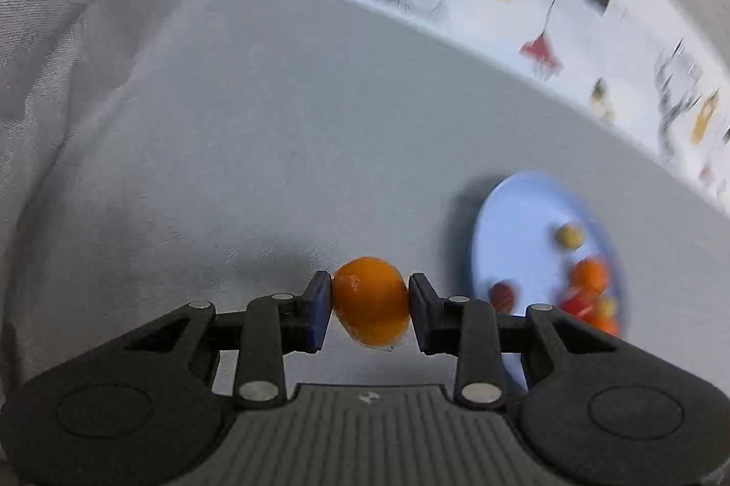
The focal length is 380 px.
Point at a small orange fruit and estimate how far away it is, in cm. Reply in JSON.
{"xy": [371, 295], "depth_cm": 14.1}
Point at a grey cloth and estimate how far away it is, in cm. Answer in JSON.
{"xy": [189, 125], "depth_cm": 23.4}
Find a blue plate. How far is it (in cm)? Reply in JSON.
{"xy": [515, 248], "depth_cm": 29.7}
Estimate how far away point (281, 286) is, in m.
0.21
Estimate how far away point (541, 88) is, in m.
0.46
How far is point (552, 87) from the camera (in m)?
0.47
